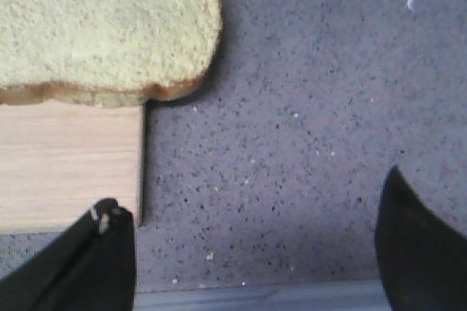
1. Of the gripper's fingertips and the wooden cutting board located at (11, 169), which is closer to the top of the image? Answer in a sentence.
The wooden cutting board located at (11, 169) is closer to the top edge than the gripper's fingertips.
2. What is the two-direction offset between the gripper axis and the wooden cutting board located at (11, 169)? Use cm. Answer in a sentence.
It's 13.2 cm left and 6.4 cm down.
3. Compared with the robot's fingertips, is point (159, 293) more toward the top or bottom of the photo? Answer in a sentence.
Point (159, 293) is closer to the bottom edge than the robot's fingertips.
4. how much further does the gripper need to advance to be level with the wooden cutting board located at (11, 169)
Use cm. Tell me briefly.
Around 14.3 cm forward.
